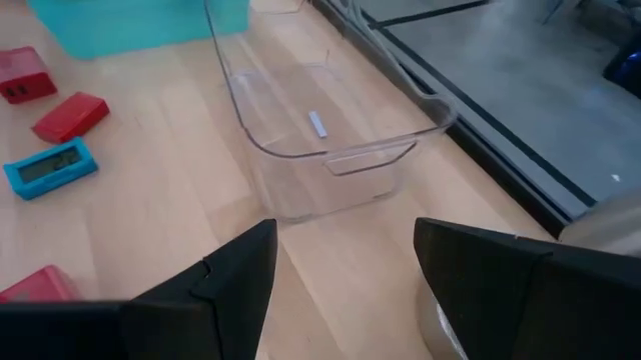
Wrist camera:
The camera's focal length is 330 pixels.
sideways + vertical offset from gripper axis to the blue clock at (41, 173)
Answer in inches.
Move 10.2 in to the left and 1.6 in down.
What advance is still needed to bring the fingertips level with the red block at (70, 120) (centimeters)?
Roughly 22.5 cm ahead of the tips.
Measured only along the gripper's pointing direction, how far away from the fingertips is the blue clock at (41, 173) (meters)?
0.174 m ahead.
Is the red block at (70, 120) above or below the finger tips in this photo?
The red block at (70, 120) appears above the finger tips in the photo.
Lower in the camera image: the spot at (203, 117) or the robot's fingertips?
In the camera image, the robot's fingertips appear lower than the spot at (203, 117).
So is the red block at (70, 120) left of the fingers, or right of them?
Looks like left.
